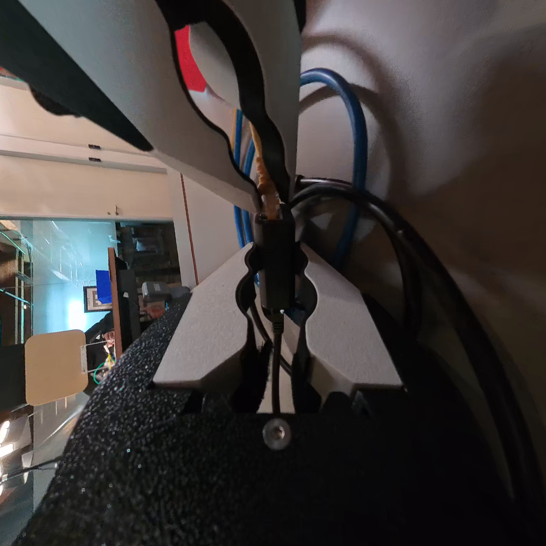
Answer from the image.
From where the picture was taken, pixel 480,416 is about 8.5 centimetres away.
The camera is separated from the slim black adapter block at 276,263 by 12.6 centimetres.
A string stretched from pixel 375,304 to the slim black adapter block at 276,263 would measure 5.5 centimetres.
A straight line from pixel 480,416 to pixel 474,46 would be 12.8 centimetres long.
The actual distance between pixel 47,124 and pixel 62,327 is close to 304.8 centimetres.
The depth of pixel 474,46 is 7.7 centimetres.
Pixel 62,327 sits 304.0 centimetres from the camera.
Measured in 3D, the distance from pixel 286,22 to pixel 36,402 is 175.2 centimetres.
